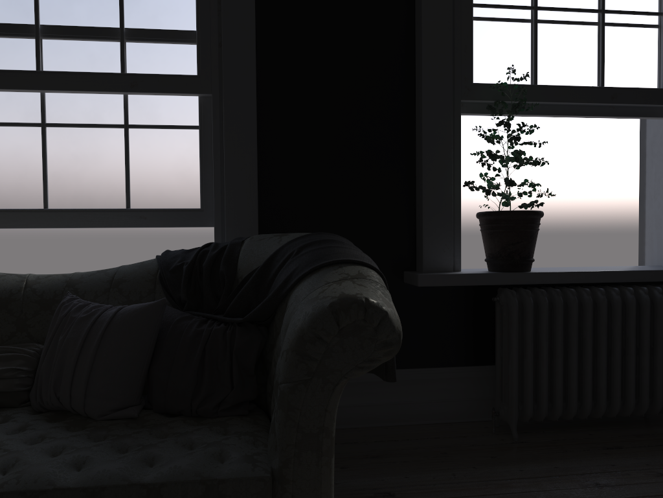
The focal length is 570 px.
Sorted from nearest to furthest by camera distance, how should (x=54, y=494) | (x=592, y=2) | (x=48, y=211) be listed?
(x=54, y=494)
(x=48, y=211)
(x=592, y=2)

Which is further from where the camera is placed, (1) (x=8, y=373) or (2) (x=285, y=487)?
(1) (x=8, y=373)

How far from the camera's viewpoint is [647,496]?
2451 mm

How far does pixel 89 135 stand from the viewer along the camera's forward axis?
312 centimetres

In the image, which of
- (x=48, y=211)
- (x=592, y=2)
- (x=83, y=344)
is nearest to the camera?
(x=83, y=344)

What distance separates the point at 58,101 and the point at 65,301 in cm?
130

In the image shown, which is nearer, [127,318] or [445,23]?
[127,318]

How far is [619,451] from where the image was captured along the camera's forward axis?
9.73 ft

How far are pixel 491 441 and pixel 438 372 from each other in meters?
0.51

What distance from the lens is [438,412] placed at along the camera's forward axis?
3.43 meters

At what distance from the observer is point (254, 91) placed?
3123mm

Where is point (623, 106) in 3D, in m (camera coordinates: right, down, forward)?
(1.78, -0.94, 3.50)

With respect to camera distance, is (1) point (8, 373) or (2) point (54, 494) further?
(1) point (8, 373)

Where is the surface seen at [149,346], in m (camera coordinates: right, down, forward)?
(-0.70, 0.33, 2.23)

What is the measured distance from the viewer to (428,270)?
10.8ft

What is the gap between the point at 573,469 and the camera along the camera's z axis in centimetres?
273

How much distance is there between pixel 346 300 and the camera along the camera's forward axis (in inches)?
65.8

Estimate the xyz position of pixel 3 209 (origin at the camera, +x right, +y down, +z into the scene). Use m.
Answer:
(-1.74, -0.27, 3.05)

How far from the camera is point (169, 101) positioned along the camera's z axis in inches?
125

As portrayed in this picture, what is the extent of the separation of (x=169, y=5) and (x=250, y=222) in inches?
48.9

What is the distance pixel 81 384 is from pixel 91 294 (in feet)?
1.81

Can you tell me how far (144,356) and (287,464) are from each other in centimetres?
83

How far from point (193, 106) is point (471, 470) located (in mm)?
2388
